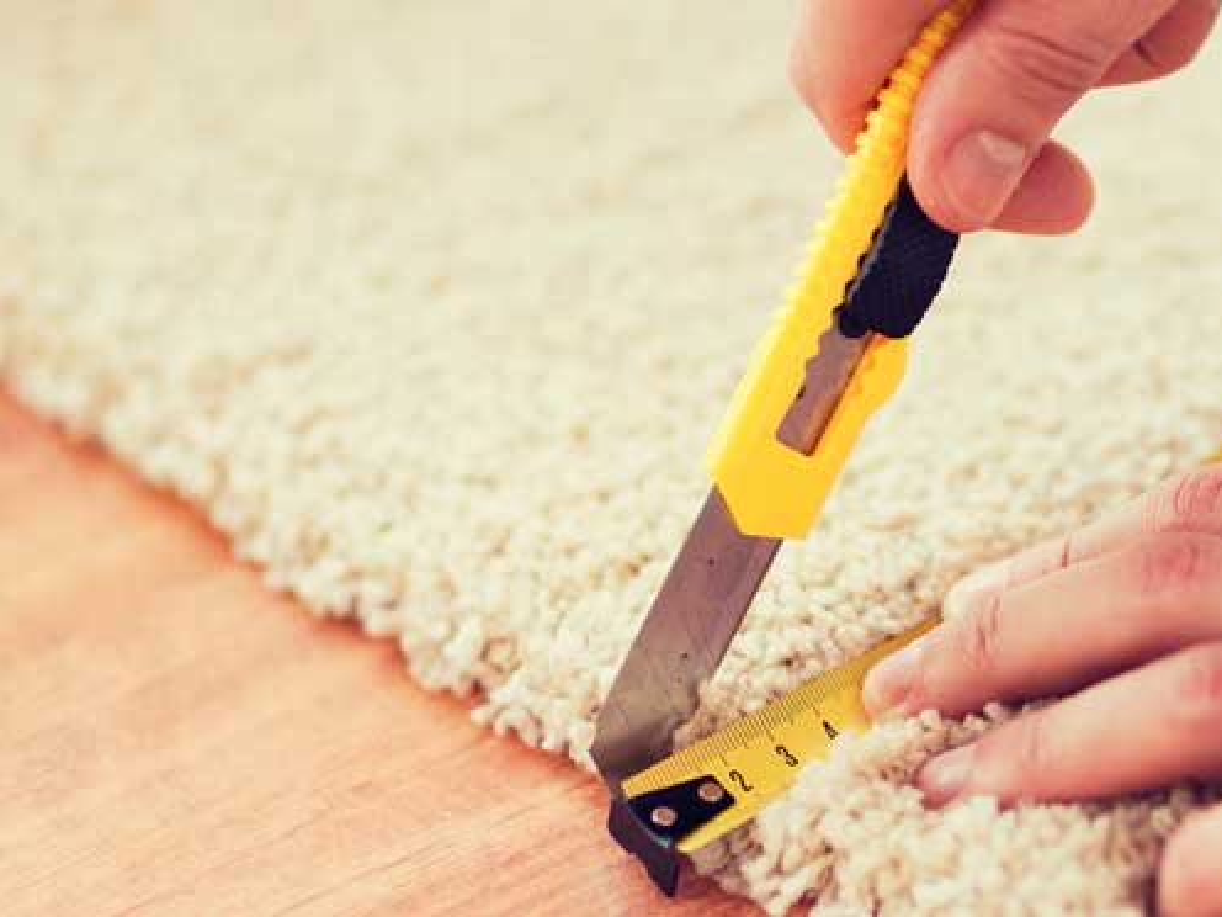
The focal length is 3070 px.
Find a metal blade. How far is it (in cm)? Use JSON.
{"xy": [705, 592], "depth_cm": 51.8}
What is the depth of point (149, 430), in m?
0.627
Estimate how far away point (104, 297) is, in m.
0.667
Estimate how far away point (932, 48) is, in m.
0.506
